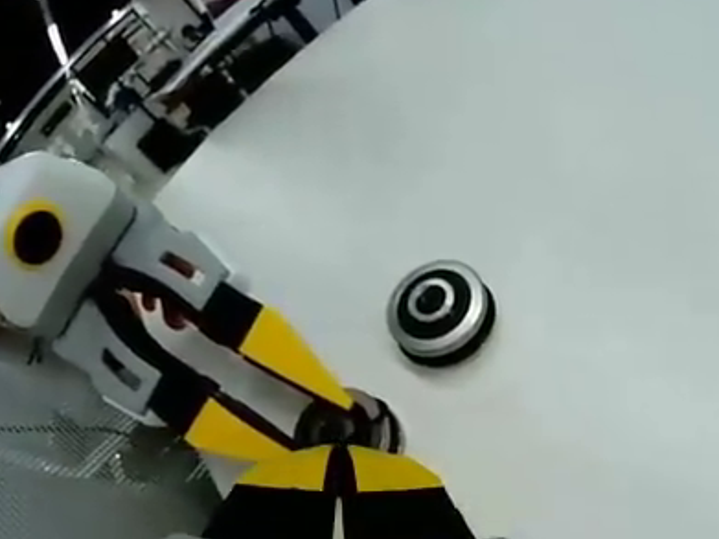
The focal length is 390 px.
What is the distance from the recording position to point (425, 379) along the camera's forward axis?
15.5 cm

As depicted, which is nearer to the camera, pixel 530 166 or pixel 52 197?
pixel 52 197

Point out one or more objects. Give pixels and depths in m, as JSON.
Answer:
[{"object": "wheel", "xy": [353, 422], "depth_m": 0.137}]

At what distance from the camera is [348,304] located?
201 millimetres

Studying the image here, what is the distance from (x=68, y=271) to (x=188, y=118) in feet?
11.475

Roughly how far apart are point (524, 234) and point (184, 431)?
16.7 cm

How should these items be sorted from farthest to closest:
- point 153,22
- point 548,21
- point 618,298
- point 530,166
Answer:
point 153,22 > point 548,21 > point 530,166 > point 618,298

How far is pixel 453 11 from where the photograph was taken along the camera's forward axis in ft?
1.226

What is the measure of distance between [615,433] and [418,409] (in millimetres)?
78

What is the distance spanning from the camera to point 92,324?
5.60 inches

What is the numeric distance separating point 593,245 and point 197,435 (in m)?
0.177

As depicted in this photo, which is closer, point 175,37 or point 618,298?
point 618,298

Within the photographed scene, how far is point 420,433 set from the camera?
142 mm

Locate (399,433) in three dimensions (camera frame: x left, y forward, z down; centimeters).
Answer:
(-1.6, 14.3, 6.4)

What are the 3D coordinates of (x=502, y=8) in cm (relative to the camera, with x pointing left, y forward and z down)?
(-15.6, 32.2, -27.2)

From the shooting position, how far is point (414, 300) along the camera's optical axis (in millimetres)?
156

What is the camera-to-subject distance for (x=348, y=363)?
0.179 metres

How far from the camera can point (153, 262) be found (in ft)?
0.499
